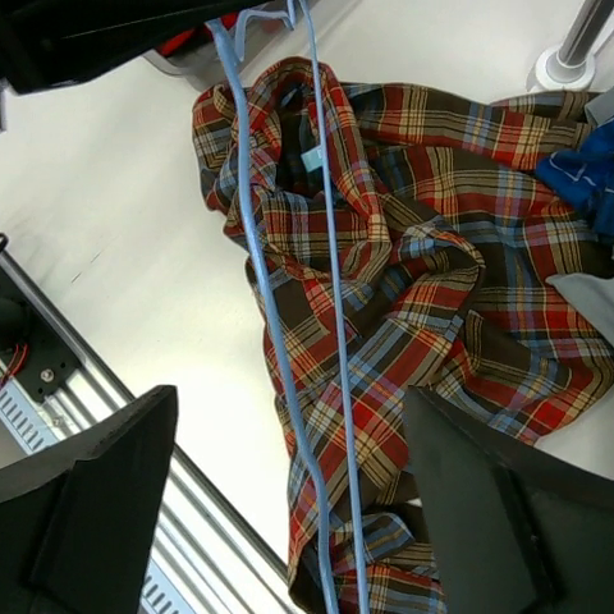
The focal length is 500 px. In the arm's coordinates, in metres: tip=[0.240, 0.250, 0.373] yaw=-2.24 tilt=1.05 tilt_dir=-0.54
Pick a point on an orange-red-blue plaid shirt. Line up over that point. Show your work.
Orange-red-blue plaid shirt: at (439, 256)
Going straight down, the gripper lands at: (362, 389)
Gap right in the image: about 0.070 m
Gap up in the image: about 0.114 m
Image right, in the arm's axes = (cos(yaw), sin(yaw)) = (cos(-2.24), sin(-2.24)) = (-0.620, -0.784)
Image up, in the arm's axes = (-sin(yaw), cos(yaw)) = (0.784, -0.620)
Move = gap right * image right + gap up * image up = 0.070 * (-0.620, -0.784) + 0.114 * (0.784, -0.620) = (0.046, -0.126) m
New position = tip + move = (0.240, 0.250) + (0.046, -0.126) = (0.286, 0.124) m
Distance to move = sqrt(0.046^2 + (-0.126)^2) = 0.134 m
Already lined up (within 0.02 m)? 0.134 >= 0.02, so no
